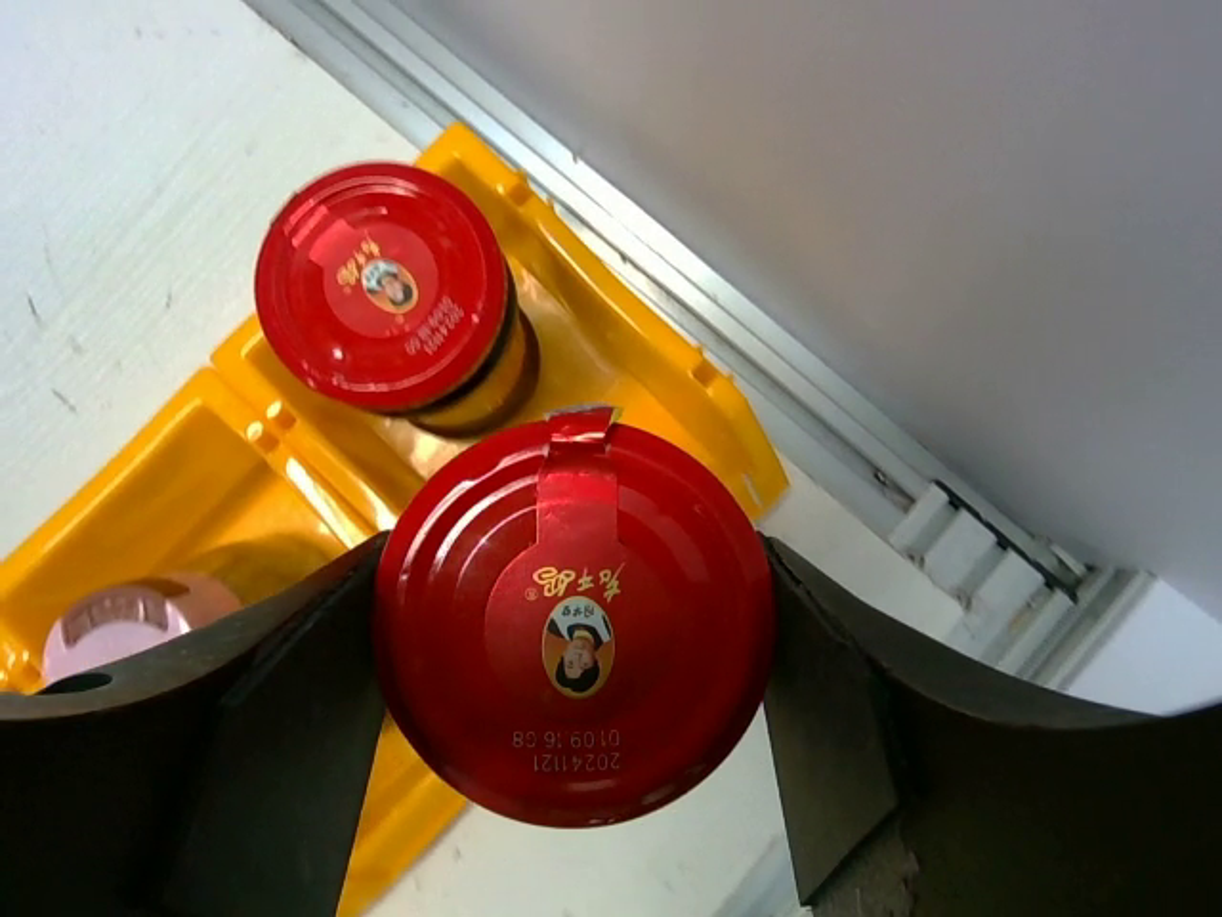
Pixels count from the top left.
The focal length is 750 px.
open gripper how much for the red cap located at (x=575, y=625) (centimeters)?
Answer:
6.2 centimeters
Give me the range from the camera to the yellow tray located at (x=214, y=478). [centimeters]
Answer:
29.1 centimeters
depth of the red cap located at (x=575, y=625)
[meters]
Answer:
0.109 meters
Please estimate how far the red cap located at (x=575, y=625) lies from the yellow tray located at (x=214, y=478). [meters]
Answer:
0.236 meters
